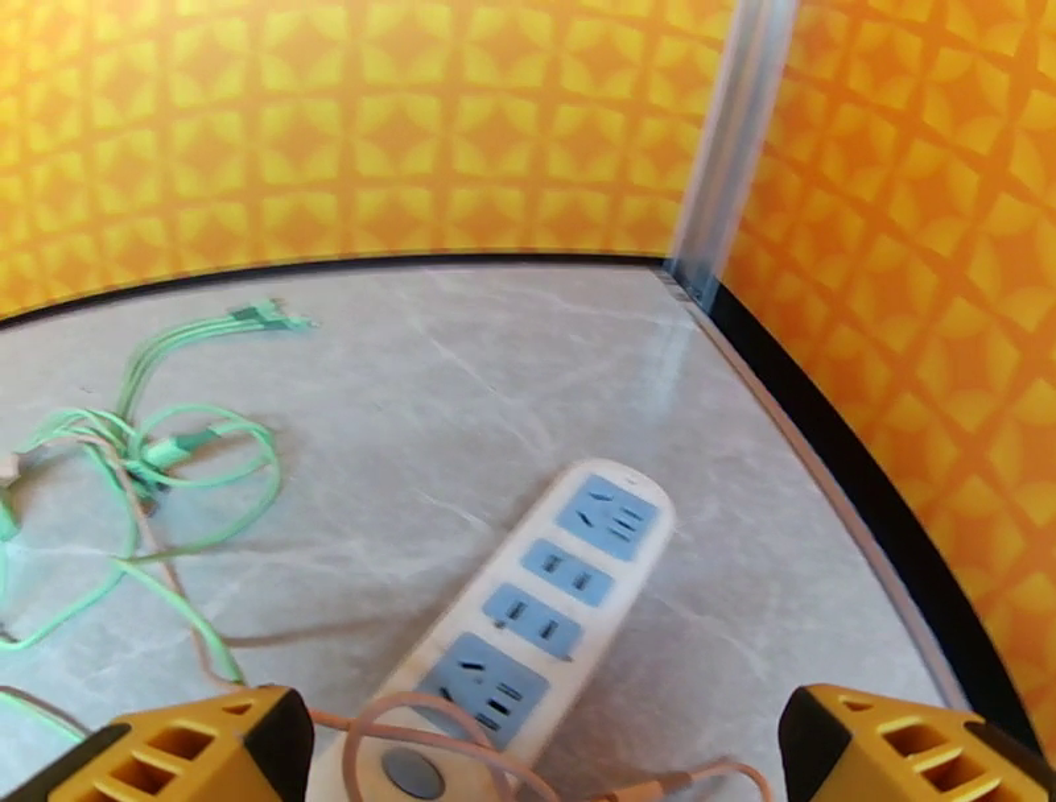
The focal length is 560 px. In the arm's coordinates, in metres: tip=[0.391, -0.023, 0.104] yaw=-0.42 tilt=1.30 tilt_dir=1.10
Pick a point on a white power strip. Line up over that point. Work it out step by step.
White power strip: pixel (533, 615)
Spot straight below the gripper: (518, 777)
Gap right in the picture: about 0.004 m
Gap up in the picture: about 0.058 m
Picture right, in the arm's axes = (cos(yaw), sin(yaw)) = (cos(-0.42), sin(-0.42)) = (0.913, -0.408)
Picture up, in the arm's axes = (-sin(yaw), cos(yaw)) = (0.408, 0.913)
Move = gap right * picture right + gap up * picture up = 0.004 * (0.913, -0.408) + 0.058 * (0.408, 0.913) = (0.027, 0.051) m
Goal = tip + move = (0.391, -0.023) + (0.027, 0.051) = (0.418, 0.028) m
Length of the move = sqrt(0.027^2 + 0.051^2) = 0.058 m
Lined up to begin with (within 0.02 m)? 0.058 >= 0.02, so no
